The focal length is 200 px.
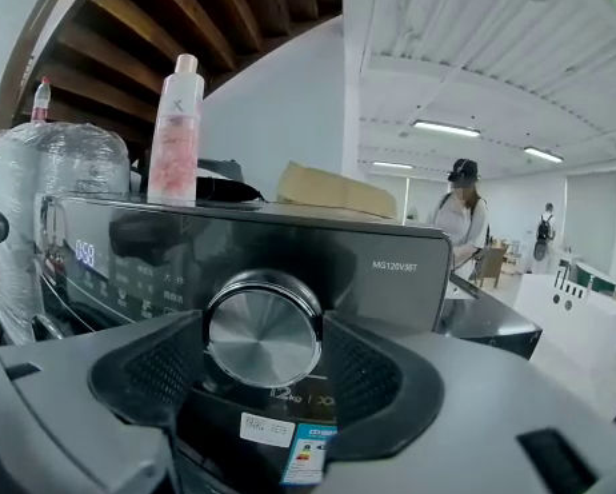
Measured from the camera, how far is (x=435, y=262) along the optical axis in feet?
0.384

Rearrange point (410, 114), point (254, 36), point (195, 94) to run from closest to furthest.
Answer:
1. point (195, 94)
2. point (254, 36)
3. point (410, 114)

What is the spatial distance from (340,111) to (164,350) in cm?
166.8

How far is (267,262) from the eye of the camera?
104 mm

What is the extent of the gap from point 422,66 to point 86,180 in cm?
296.0

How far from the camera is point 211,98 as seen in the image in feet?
4.097

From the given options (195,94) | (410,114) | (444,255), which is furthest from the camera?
(410,114)

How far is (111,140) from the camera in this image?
0.464 m

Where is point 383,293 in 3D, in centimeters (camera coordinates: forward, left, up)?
(12.3, -4.6, -2.8)

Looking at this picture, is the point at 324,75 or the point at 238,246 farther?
the point at 324,75

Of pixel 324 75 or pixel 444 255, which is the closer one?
pixel 444 255

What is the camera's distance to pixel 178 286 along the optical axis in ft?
0.338

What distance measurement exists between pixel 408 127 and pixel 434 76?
146.1cm

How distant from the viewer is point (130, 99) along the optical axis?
83.6cm

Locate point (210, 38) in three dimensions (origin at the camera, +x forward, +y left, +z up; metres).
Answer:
(0.748, 0.561, 1.311)

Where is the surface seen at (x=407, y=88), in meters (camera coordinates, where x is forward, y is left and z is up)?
(2.152, -1.457, 2.032)

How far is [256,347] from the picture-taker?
0.298 ft

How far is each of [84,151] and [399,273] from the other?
2.866 feet

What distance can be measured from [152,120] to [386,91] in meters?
2.927

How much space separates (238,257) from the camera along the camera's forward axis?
10.3 cm

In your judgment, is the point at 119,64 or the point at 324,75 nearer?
the point at 119,64

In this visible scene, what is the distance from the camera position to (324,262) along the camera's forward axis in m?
0.107

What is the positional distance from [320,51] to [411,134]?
290.7 cm
